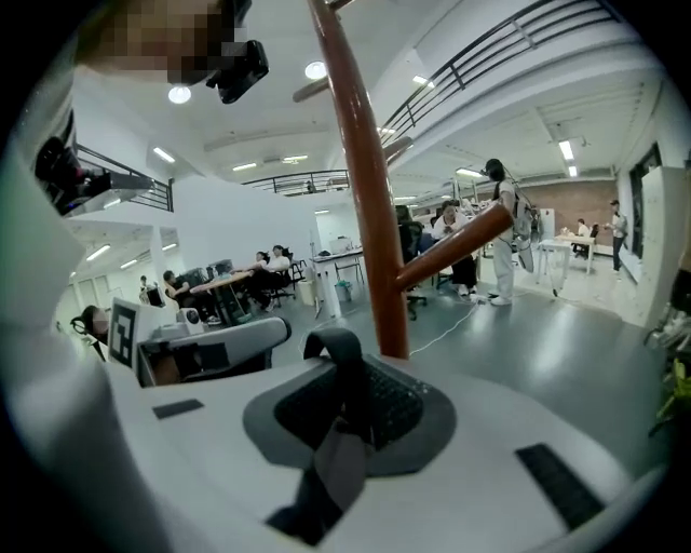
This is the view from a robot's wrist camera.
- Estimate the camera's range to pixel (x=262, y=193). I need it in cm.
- 398.9 cm
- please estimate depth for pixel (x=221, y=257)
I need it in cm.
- 363.4 cm
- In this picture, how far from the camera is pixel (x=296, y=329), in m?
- 1.962 m
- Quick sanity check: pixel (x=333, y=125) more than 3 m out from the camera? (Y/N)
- Y
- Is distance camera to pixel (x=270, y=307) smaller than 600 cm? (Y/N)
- Y
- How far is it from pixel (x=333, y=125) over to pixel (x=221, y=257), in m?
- 6.570 m
